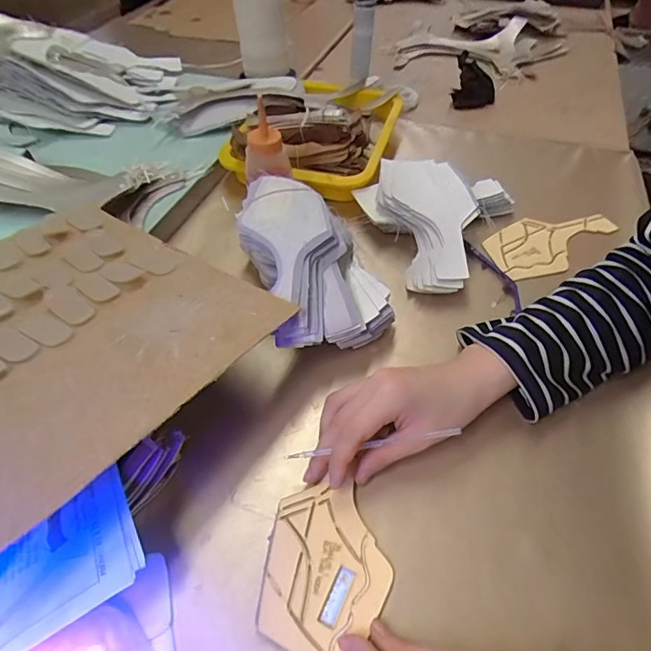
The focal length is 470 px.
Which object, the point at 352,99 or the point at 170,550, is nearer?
the point at 170,550

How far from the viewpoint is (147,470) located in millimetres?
328

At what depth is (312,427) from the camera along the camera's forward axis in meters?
0.383

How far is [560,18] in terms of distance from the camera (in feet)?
2.978

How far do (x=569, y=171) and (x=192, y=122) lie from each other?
1.646ft

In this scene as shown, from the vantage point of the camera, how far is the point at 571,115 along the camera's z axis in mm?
711

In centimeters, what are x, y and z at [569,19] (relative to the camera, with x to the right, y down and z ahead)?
(47.8, -60.1, 91.7)

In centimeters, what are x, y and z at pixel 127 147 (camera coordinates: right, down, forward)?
(-27.3, -24.5, 64.4)

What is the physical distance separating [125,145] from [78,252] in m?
0.297

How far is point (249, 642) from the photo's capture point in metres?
0.291

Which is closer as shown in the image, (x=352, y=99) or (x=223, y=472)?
(x=223, y=472)

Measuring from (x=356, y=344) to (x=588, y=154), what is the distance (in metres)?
0.467

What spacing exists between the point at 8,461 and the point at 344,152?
0.447m

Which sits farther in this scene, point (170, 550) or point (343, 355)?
point (343, 355)

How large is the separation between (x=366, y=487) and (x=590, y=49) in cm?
91.6

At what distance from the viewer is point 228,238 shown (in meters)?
0.518

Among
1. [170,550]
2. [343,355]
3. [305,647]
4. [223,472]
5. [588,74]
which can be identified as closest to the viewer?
[305,647]

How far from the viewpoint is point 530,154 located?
639mm

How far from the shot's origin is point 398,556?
322 millimetres

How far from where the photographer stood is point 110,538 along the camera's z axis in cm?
28.8

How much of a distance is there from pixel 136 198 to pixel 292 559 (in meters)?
0.400

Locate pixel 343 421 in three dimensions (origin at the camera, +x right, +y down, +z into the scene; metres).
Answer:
(0.013, 0.069, 0.337)

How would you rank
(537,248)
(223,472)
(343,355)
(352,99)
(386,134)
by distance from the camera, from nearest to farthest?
1. (223,472)
2. (343,355)
3. (537,248)
4. (386,134)
5. (352,99)
